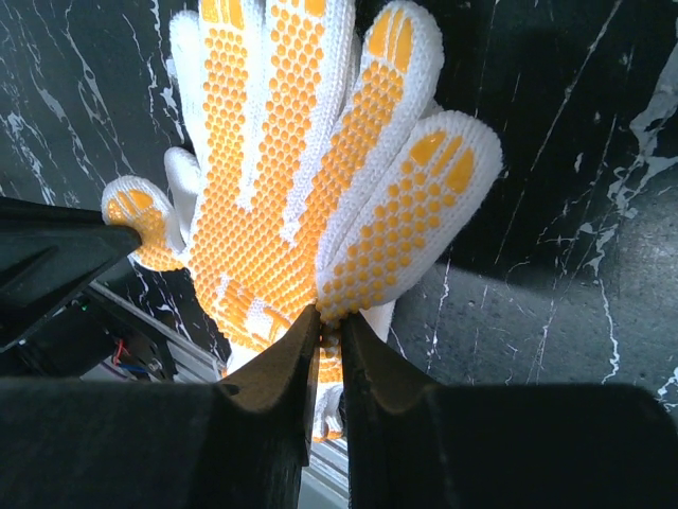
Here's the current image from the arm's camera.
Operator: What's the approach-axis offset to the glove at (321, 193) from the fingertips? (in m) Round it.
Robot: 0.02 metres
